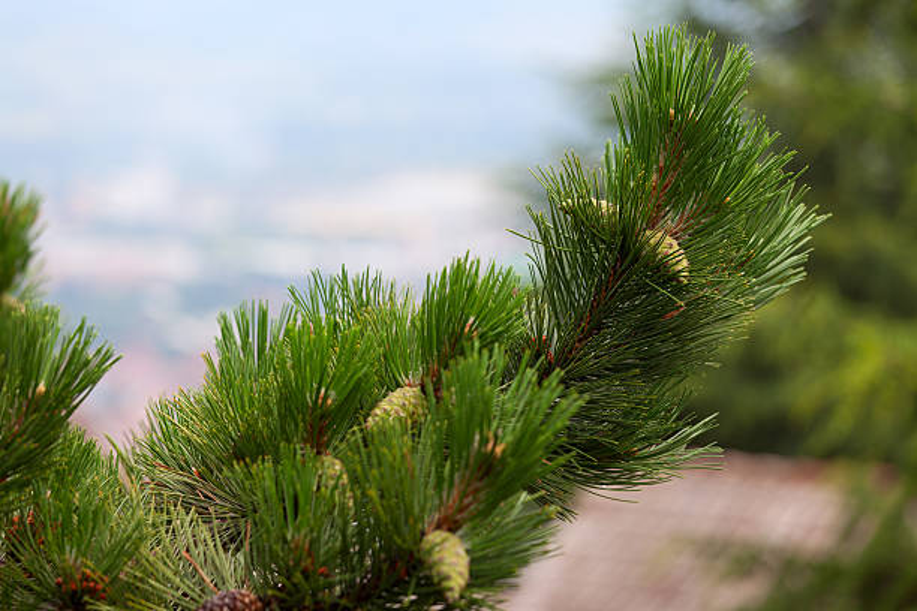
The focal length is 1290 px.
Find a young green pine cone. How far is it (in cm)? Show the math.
Position in the image: (445, 562)
Edge pixels: (435, 530), (457, 599)
Size in pixels = sqrt((457 - 435)^2 + (599 - 530)^2) = 72 px
Actual size: about 5.0 cm
Distance = focal length * actual size / size in pixels = 1290 * 5.0 / 72 = 89.6 cm
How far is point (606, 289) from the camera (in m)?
1.14
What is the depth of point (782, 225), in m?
1.16
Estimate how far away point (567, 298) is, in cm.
116.1
